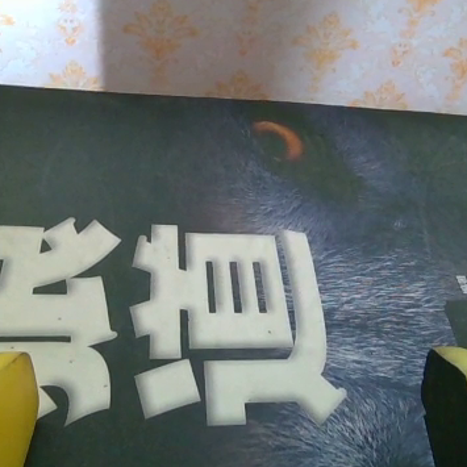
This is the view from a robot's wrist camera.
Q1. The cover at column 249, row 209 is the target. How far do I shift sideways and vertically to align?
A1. 0.004 m to the right, 0.006 m up.

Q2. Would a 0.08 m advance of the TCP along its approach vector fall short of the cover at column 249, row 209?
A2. No.

